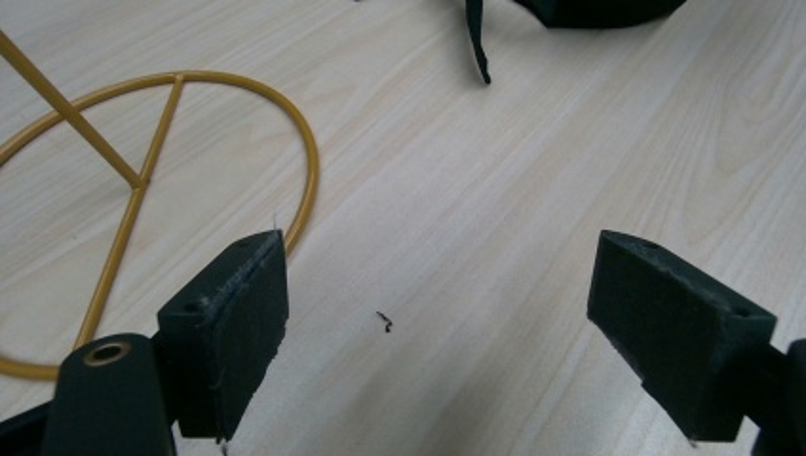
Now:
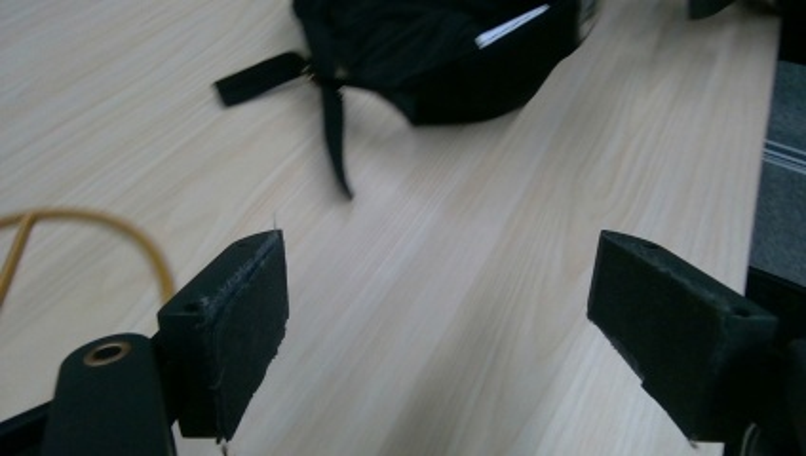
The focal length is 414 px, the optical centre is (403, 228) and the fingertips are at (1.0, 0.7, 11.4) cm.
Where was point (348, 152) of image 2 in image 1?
[484, 44]
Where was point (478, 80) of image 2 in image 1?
out of view
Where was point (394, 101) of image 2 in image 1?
[526, 5]
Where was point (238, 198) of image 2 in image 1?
[373, 77]
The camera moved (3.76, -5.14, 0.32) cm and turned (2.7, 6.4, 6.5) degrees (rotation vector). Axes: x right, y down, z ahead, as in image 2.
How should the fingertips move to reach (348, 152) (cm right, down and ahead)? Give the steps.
In image 1: (484, 44)
Lens distortion: small
With the camera's turn undone = (484, 44) rotated by (-2.7, -6.4, -6.5) degrees = (416, 64)
Shift in y = 64 - 152 = -88 px
Pixels from centre = 64 - 228 = -164 px
Depth = (focal length * move down - pixels from centre * move ahead) / shift = (414 * (-5.14) - (-164) * 0.32) / (-88) = (-2127.96 - (-52.48)) / (-88) = -2075.48 / (-88) = 23.6 cm
Right of the camera = (x - centre x) * depth / focal length = (348 - 403) * 23.6 / 414 = -3.1 cm
Down from the camera = (y - centre y) * depth / focal length = (152 - 228) * 23.6 / 414 = -4.3 cm
From the fingertips = (right, down, depth) - fingertips = (-3.1, -4.3, 23.6) - (1.0, 0.7, 11.4) = (-4.1, -5.0, 12.2) cm
Between the fingers? no
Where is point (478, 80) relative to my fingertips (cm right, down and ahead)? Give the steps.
In image 1: out of view, so can't triangulate
Estimated depth ~ 20.5 cm
Right of the camera = (x - centre x) * depth / focal length = (478 - 403) * 20.5 / 414 = 3.7 cm
Down from the camera = (y - centre y) * depth / focal length = (80 - 228) * 20.5 / 414 = -7.3 cm
From the fingertips = (right, down, depth) - fingertips = (3.7, -7.3, 20.5) - (1.0, 0.7, 11.4) = (2.7, -8.0, 9.1) cm
Between the fingers? no
